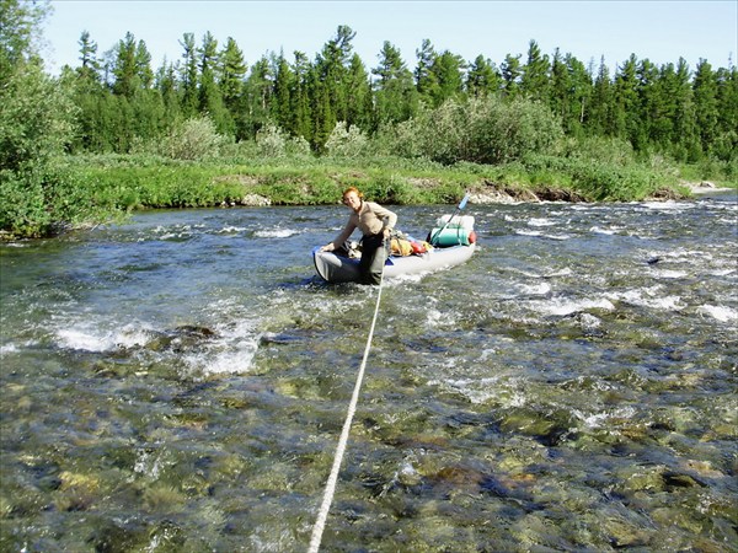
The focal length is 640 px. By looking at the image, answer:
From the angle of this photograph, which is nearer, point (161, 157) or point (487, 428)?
point (487, 428)

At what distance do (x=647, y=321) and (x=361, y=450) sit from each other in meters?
5.84

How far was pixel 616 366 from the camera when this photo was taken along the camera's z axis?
24.4 ft

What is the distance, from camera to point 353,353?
26.4ft

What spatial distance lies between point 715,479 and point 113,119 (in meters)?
63.9

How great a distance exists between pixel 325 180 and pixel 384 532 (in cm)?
2799

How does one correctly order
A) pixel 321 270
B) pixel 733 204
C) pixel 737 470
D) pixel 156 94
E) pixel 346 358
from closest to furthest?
pixel 737 470 < pixel 346 358 < pixel 321 270 < pixel 733 204 < pixel 156 94

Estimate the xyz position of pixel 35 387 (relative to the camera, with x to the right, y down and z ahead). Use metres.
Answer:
(-3.44, 1.15, 6.62)

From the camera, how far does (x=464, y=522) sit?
4.32m

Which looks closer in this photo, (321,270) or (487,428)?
(487,428)

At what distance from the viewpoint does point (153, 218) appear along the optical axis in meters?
23.4

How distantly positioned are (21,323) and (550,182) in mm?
30365

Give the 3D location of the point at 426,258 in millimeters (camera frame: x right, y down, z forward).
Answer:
(1179, -367, 13250)

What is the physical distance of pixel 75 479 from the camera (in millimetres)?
4820

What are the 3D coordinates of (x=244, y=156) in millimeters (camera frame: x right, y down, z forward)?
(-8458, -8124, 43562)

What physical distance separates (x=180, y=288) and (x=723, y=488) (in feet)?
30.9

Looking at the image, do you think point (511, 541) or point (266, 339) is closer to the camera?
point (511, 541)

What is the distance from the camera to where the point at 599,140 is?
51031 mm

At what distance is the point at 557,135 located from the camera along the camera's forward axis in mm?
45938

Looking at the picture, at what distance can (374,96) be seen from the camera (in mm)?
79812

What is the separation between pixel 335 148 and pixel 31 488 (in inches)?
2033

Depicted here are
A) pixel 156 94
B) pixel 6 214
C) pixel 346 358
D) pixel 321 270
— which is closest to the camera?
pixel 346 358

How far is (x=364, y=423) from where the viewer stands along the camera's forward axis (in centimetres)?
592
